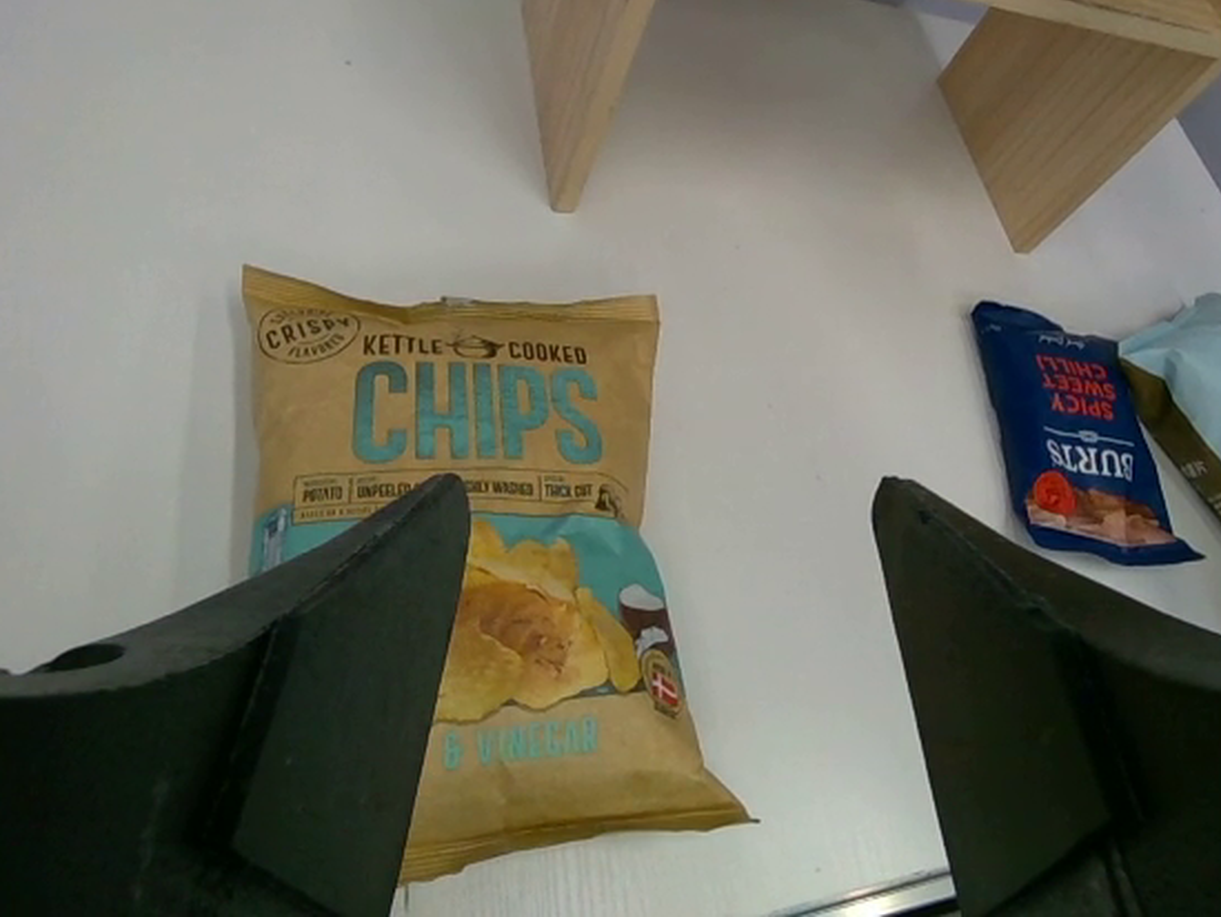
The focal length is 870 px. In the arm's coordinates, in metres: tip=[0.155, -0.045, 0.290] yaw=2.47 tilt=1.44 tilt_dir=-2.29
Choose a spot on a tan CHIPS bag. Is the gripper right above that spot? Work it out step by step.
Tan CHIPS bag: at (560, 738)
Spot straight below the gripper: (485, 736)
Gap right in the image ≈ 0.029 m
Gap up in the image ≈ 0.001 m
Image right, in the arm's axes = (cos(yaw), sin(yaw)) = (cos(2.47), sin(2.47)) = (-0.783, 0.622)
Image up, in the arm's axes = (-sin(yaw), cos(yaw)) = (-0.622, -0.783)
Move = gap right × image right + gap up × image up = 0.029 × (-0.783, 0.622) + 0.001 × (-0.622, -0.783) = (-0.023, 0.017) m
New position = tip + move = (0.155, -0.045) + (-0.023, 0.017) = (0.132, -0.028) m
Distance to move = √((-0.023)² + 0.017²) = 0.029 m
Lined up (within 0.02 m)? 0.029 ≥ 0.02, so no
